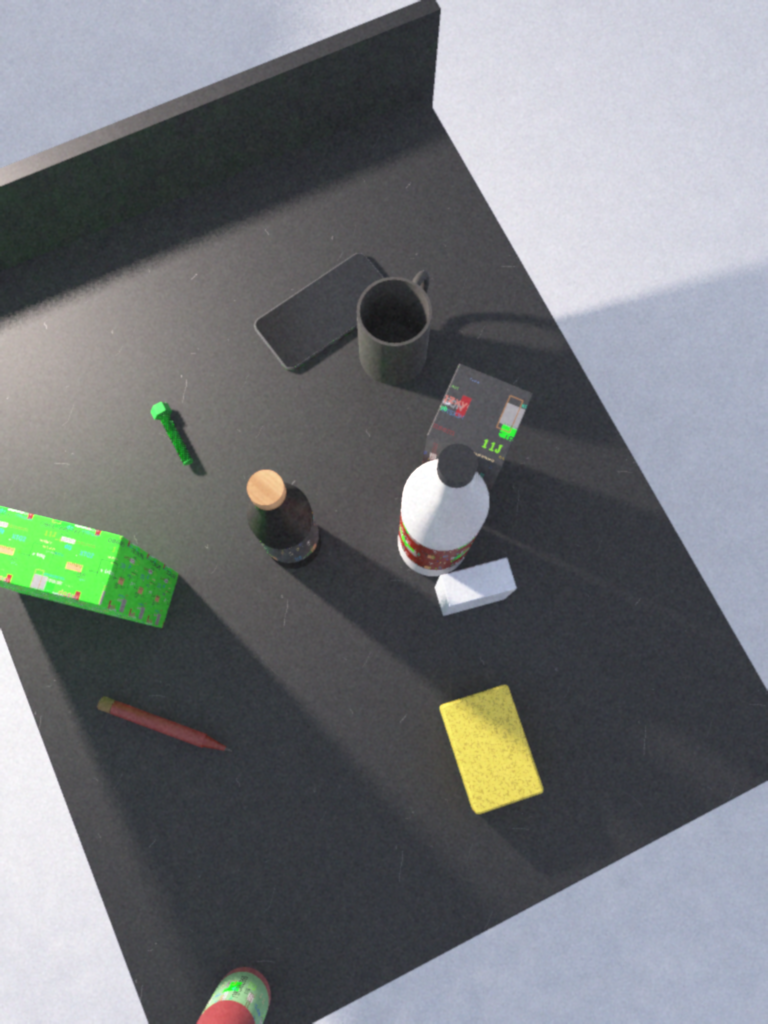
So how far away from us is the box @ 83,568 in this picture? Tell me briefly.
The depth of the box @ 83,568 is 69.6 cm.

Camera-to-marker @ 159,724 range? Answer in a sentence.
Looking through the camera, the marker @ 159,724 is about 84.9 cm away.

Of the two, the bottle @ 282,520 and the surface at 438,592, which one is farther back? Answer in a sentence.
Between the bottle @ 282,520 and the surface at 438,592, the one lying at greater depth is the surface at 438,592.

